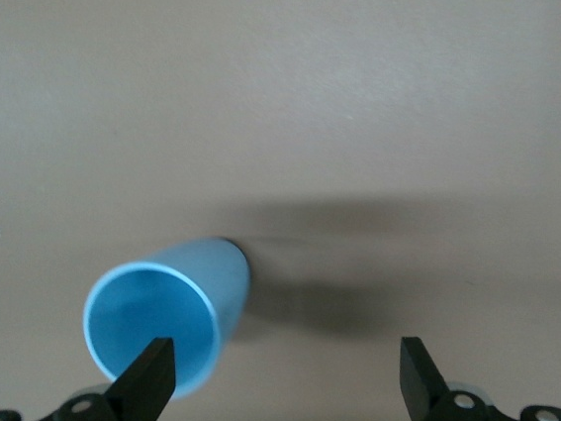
### Side of the blue cup at (170, 316) with respect to the end effector: left or right?
(1) right (2) left
(2)

### From the fingertips, how far forward (along the gripper axis) is the blue cup at (170, 316)?
(1) 27 cm (2) 17 cm (3) 11 cm
(3)

